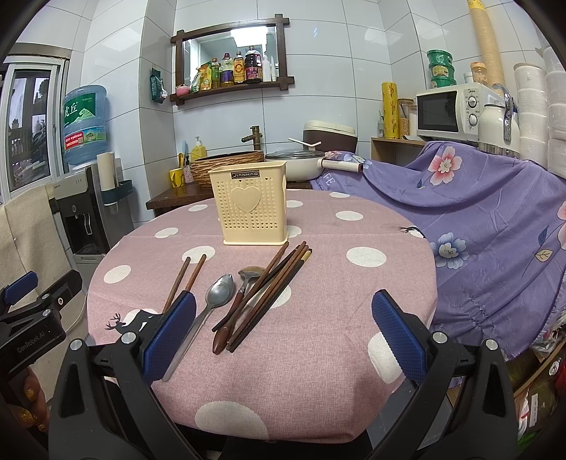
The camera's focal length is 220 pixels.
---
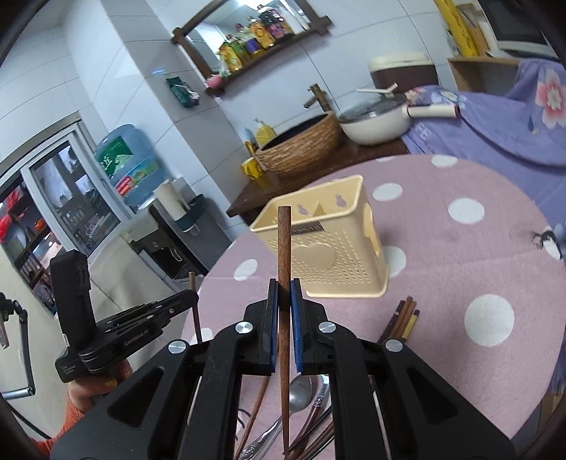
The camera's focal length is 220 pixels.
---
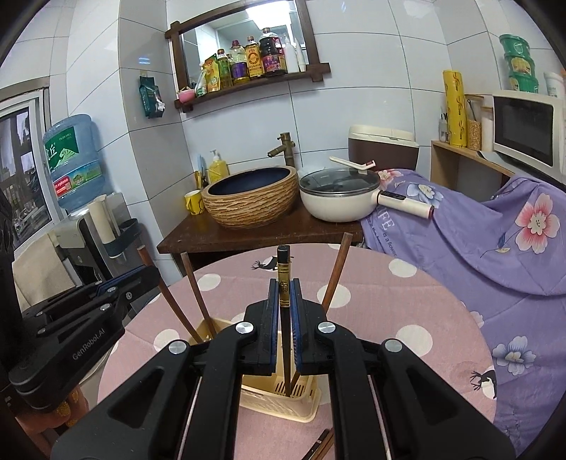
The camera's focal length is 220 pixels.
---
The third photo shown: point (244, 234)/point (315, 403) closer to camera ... point (315, 403)
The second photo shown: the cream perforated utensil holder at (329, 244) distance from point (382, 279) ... 10.5 cm
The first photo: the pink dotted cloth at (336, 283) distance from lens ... 30.8 cm
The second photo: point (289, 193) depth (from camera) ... 82.4 cm
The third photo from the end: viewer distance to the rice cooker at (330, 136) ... 104.7 cm
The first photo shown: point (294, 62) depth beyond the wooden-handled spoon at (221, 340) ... 86.8 cm
